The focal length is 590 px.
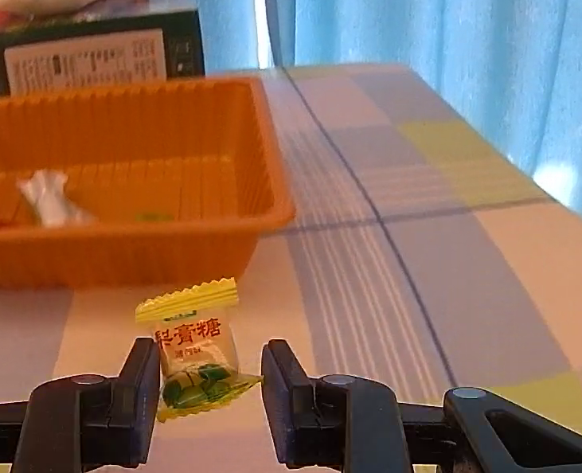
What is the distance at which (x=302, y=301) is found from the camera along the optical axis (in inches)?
14.73

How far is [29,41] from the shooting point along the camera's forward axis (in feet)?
1.630

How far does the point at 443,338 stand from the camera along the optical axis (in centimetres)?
34.3

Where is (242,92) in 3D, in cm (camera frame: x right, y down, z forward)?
(-4.0, -12.1, 49.2)

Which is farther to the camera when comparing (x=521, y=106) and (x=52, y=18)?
(x=521, y=106)

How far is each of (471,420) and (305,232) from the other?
35.6 cm

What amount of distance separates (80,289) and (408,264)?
223mm

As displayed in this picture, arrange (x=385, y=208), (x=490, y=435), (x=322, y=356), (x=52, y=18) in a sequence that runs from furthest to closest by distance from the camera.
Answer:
(x=52, y=18) > (x=385, y=208) > (x=322, y=356) > (x=490, y=435)

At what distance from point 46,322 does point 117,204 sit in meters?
0.139

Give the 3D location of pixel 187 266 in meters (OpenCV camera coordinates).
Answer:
(-0.065, 0.019, 0.370)

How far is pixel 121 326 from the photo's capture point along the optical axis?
34.9cm

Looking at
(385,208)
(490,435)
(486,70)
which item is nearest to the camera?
(490,435)

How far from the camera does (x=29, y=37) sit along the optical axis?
0.495 m

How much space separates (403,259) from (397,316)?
0.061m

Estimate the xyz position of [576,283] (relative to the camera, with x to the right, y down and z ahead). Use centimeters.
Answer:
(20.1, 3.3, 38.2)

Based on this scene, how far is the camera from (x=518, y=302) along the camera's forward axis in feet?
1.208

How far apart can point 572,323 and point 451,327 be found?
0.083 meters

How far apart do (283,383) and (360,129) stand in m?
0.509

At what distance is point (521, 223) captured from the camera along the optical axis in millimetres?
447

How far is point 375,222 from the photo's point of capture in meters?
0.448

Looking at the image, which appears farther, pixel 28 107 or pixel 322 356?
pixel 28 107

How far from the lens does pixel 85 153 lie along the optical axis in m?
0.502

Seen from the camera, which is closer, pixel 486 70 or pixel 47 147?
pixel 47 147
